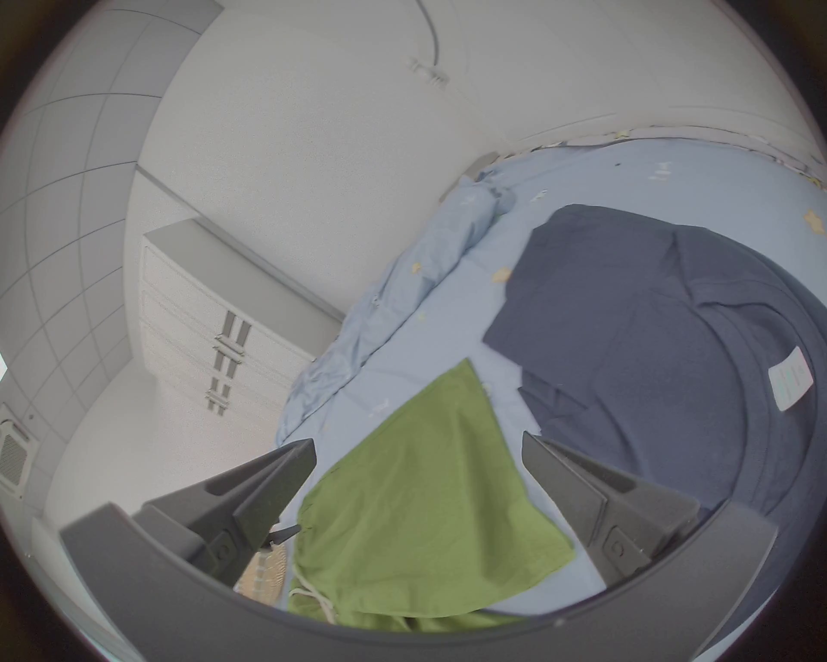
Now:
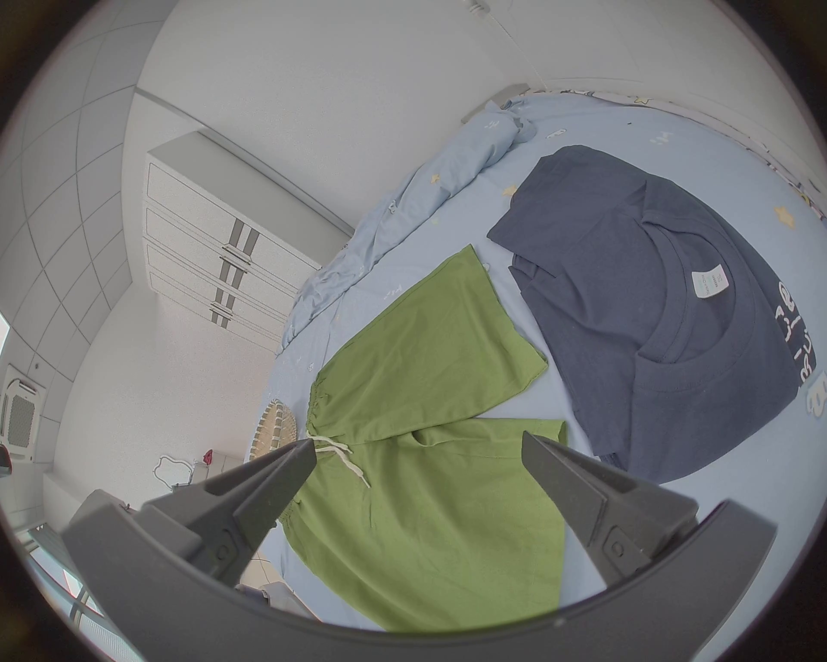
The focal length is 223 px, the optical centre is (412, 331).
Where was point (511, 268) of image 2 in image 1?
[520, 390]
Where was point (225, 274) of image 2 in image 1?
[219, 364]
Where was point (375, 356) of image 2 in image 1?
[360, 495]
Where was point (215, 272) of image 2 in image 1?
[210, 361]
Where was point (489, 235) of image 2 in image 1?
[485, 340]
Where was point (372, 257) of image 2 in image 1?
[358, 358]
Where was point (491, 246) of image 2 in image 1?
[490, 357]
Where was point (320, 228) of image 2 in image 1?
[313, 318]
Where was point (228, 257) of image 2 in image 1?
[221, 348]
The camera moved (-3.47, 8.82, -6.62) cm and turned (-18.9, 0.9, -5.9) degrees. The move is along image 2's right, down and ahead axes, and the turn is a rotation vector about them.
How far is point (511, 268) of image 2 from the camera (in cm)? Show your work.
Same point in image 1: (520, 390)
Lens distortion: too large to triangulate
Depth by eye: about 29.3 cm
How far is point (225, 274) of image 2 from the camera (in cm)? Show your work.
Same point in image 1: (219, 364)
Lens distortion: too large to triangulate
Depth by eye: about 139.1 cm
